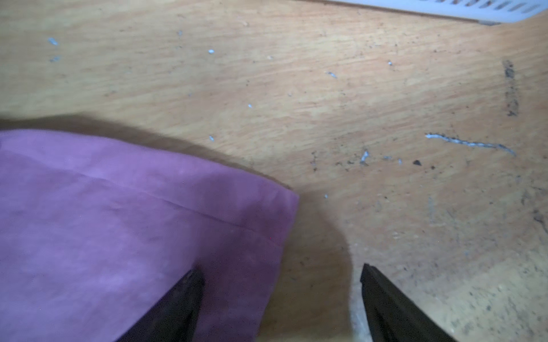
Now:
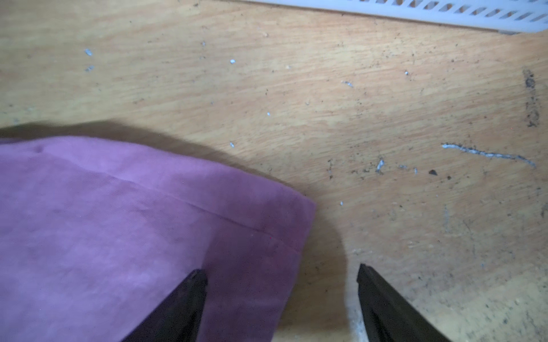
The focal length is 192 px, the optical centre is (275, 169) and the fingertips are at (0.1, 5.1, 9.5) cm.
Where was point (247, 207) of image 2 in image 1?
[227, 202]
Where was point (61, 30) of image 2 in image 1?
[22, 18]
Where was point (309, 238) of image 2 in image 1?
[293, 232]
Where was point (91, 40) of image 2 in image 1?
[56, 29]
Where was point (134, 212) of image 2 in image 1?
[106, 211]
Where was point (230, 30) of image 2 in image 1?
[208, 18]
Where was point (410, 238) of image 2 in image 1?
[395, 230]
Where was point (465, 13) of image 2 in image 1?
[446, 2]
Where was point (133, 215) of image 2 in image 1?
[105, 214]
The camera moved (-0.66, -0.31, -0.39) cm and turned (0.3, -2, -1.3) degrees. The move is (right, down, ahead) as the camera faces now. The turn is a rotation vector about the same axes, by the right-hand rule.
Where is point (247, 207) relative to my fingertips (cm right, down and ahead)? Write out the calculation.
In image 1: (227, 202)
Lens distortion: small
Corrected for the turn = (227, 202) rotated by (-0.3, 2, 1.3) degrees = (233, 202)
Parallax in x = 233 − 247 = -14 px
Pixels from centre = 233 − 275 = -42 px
Depth = (focal length × move right − pixels from centre × move ahead) / parallax = (192 × (-0.66) − (-42) × (-0.39)) / (-14) = (-126.72 − 16.38) / (-14) = -143.1 / (-14) = 10.2 cm
Right of the camera = (x − centre x) × depth / focal length = (247 − 275) × 10.2 / 192 = -1.5 cm
Down from the camera = (y − centre y) × depth / focal length = (207 − 169) × 10.2 / 192 = 2.0 cm
Offset = (right, down, depth) − fingertips = (-1.5, 2.0, 10.2) − (0.1, 5.1, 9.5) = (-1.6, -3.1, 0.7) cm
Between the fingers? no
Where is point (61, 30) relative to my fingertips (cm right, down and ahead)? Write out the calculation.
In image 1: (22, 18)
Lens distortion: small
Corrected for the turn = (22, 18) rotated by (-0.3, 2, 1.3) degrees = (44, 21)
Parallax in x = 44 − 61 = -17 px
Pixels from centre = 44 − 275 = -231 px
Depth = (focal length × move right − pixels from centre × move ahead) / parallax = (192 × (-0.66) − (-231) × (-0.39)) / (-17) = (-126.72 − 90.09) / (-17) = -216.81 / (-17) = 12.8 cm
Right of the camera ≈ -14.3 cm
Down from the camera ≈ -8.7 cm
Offset = (right, down, depth) − fingertips = (-14.3, -8.7, 12.8) − (0.1, 5.1, 9.5) = (-14.4, -13.8, 3.3) cm
Between the fingers? no
